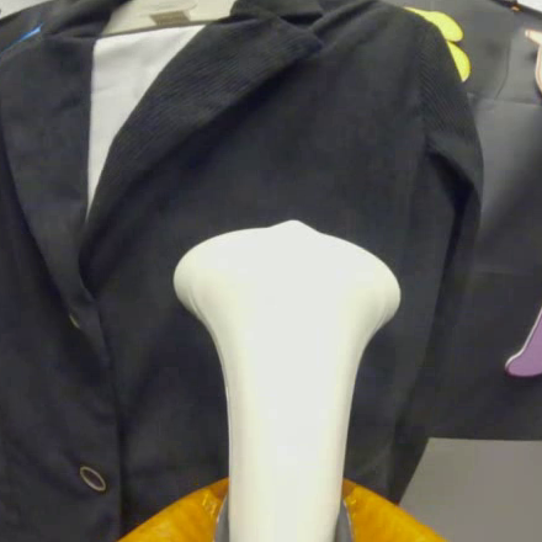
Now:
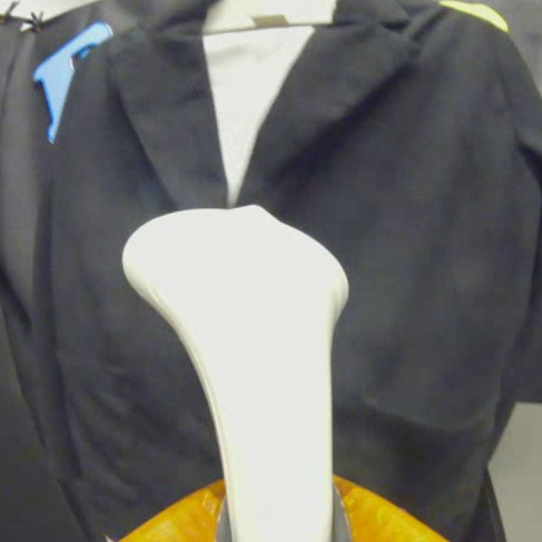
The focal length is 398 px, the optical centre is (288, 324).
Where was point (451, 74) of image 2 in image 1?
[357, 72]
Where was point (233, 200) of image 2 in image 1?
[91, 217]
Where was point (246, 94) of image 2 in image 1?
[121, 99]
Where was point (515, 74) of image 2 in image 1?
[440, 74]
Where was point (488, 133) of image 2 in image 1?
[391, 137]
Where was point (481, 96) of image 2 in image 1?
[389, 96]
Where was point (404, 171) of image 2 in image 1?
[280, 182]
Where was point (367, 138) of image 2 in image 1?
[240, 144]
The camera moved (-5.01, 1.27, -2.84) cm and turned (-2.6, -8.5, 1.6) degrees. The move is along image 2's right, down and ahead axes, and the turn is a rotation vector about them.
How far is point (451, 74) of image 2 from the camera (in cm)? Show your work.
In image 1: (357, 72)
Lens distortion: too large to triangulate
Estimated depth ≈ 20.5 cm
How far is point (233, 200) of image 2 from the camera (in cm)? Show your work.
In image 1: (91, 217)
Lens distortion: too large to triangulate
Estimated depth ≈ 23.8 cm
